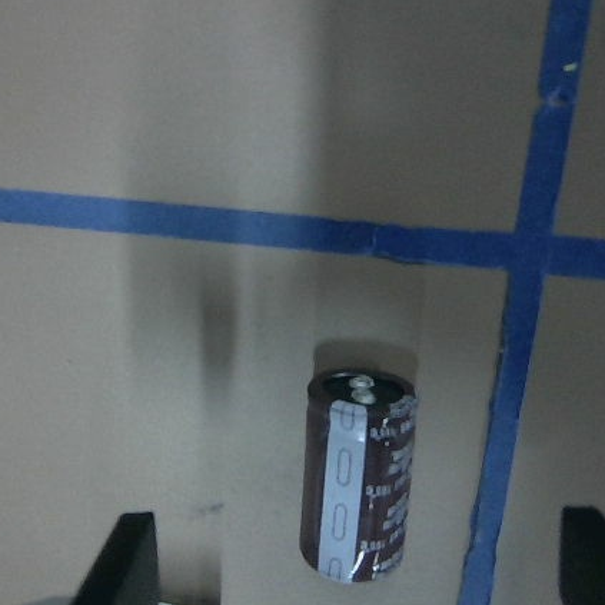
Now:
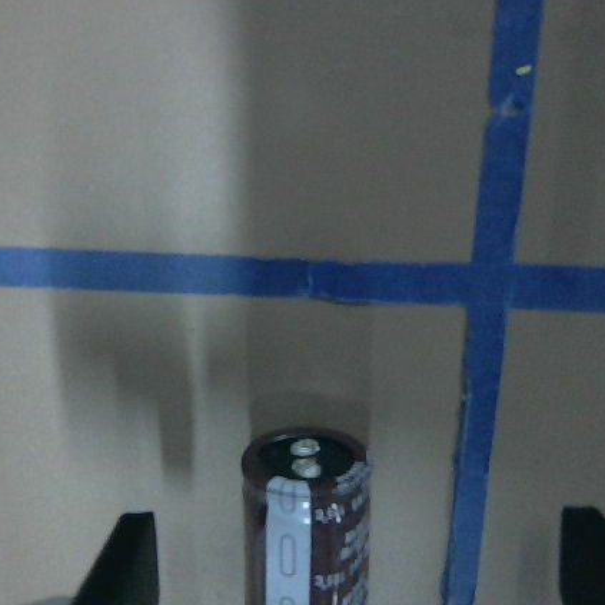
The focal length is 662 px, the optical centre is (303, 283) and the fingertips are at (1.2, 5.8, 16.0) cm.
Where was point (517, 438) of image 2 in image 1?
[545, 390]
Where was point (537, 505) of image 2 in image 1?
[559, 452]
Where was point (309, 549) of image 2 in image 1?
[363, 463]
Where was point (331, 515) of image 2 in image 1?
[383, 434]
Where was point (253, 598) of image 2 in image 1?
[312, 503]
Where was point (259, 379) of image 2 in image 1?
[324, 325]
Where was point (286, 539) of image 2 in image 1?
[344, 453]
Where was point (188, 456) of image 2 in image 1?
[259, 388]
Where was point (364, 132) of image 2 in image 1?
[426, 114]
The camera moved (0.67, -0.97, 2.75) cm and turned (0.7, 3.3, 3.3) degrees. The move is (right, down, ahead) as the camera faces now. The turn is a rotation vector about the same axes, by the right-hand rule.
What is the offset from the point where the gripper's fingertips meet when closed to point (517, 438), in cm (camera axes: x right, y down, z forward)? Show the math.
Same point in image 1: (545, 390)
Lens distortion: small
With the camera's turn undone = (545, 390) rotated by (-0.7, -3.3, -3.3) degrees = (509, 383)
Disparity in y = 383 - 438 = -55 px
Pixels from centre = 383 - 283 = 100 px
Depth = (focal length * move down - pixels from centre * move ahead) / disparity = (662 * (-0.97) - 100 * 2.75) / (-55) = (-642.14 - 275) / (-55) = -917.14 / (-55) = 16.7 cm
Right of the camera = (x - centre x) * depth / focal length = (517 - 303) * 16.7 / 662 = 5.4 cm
Down from the camera = (y - centre y) * depth / focal length = (438 - 283) * 16.7 / 662 = 3.9 cm
Offset = (right, down, depth) - fingertips = (5.4, 3.9, 16.7) - (1.2, 5.8, 16.0) = (4.2, -1.9, 0.7) cm
Between the fingers? no
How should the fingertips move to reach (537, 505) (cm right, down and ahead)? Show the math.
Same point in image 1: (559, 452)
Lens distortion: small
With the camera's turn undone = (559, 452) rotated by (-0.7, -3.3, -3.3) degrees = (526, 443)
Disparity in y = 443 - 505 = -62 px
Pixels from centre = 443 - 283 = 160 px
Depth = (focal length * move down - pixels from centre * move ahead) / disparity = (662 * (-0.97) - 160 * 2.75) / (-62) = (-642.14 - 440) / (-62) = -1082.14 / (-62) = 17.5 cm
Right of the camera = (x - centre x) * depth / focal length = (537 - 303) * 17.5 / 662 = 6.2 cm
Down from the camera = (y - centre y) * depth / focal length = (505 - 283) * 17.5 / 662 = 5.9 cm
Offset = (right, down, depth) - fingertips = (6.2, 5.9, 17.5) - (1.2, 5.8, 16.0) = (5.0, 0.1, 1.5) cm
Between the fingers? maybe
